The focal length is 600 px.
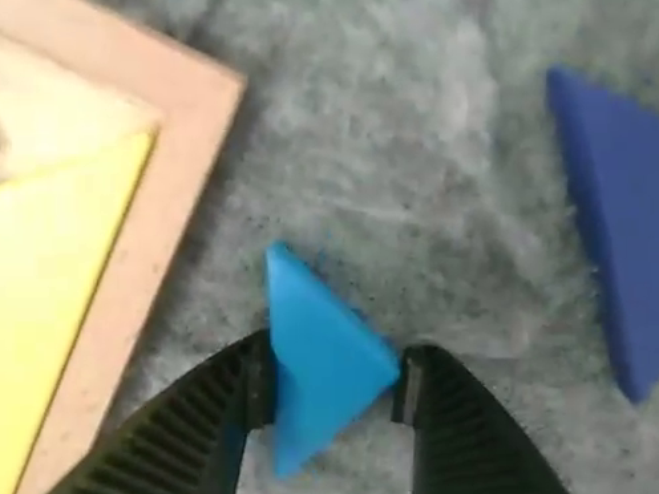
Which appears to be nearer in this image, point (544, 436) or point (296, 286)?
point (296, 286)

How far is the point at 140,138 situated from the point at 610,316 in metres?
0.092

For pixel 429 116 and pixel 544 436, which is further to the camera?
pixel 544 436

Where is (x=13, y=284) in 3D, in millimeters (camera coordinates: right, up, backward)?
(-55, -7, -104)

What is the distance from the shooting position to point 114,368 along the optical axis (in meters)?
0.110

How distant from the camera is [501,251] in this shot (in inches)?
4.50

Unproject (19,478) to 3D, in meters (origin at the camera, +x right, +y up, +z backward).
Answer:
(-0.061, -0.045, -0.116)

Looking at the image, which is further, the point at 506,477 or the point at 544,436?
the point at 544,436

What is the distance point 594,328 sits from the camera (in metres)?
0.121

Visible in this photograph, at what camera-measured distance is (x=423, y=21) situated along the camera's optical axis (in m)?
0.102

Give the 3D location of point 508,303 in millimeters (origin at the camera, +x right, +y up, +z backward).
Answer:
(35, -11, -118)

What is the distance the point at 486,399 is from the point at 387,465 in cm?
3.4

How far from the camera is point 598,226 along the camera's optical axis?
108mm

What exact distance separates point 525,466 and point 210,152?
7.0 centimetres

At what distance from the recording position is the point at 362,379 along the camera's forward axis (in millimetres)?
110

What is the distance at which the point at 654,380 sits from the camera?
117 millimetres

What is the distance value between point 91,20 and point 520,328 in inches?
3.71

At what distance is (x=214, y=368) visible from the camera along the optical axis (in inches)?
4.28

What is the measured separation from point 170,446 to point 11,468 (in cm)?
4.6

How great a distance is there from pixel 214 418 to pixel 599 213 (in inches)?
2.97

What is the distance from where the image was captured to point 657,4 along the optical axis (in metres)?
0.102
